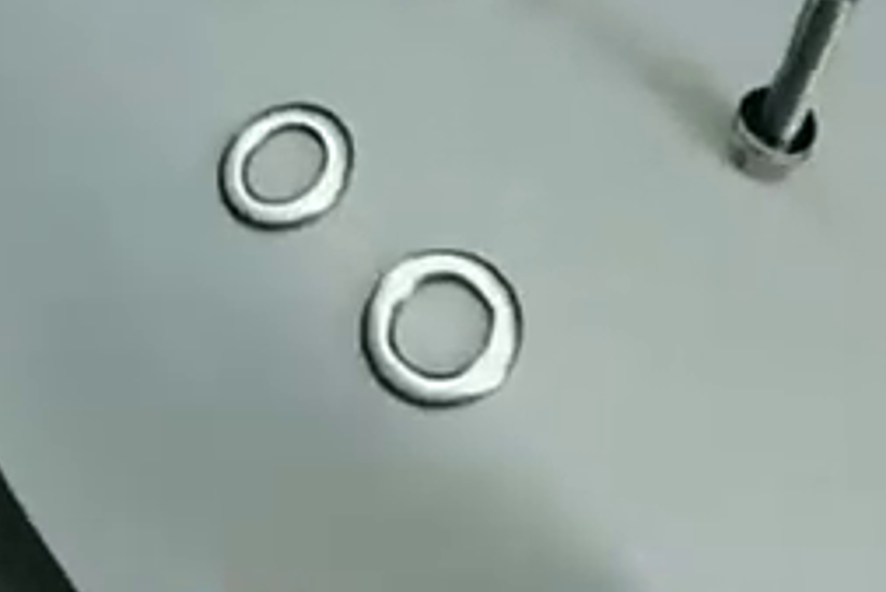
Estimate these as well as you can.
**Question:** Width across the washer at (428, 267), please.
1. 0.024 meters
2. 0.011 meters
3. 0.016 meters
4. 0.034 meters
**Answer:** 4

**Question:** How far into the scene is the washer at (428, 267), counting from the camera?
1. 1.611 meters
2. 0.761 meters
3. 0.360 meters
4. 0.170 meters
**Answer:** 4

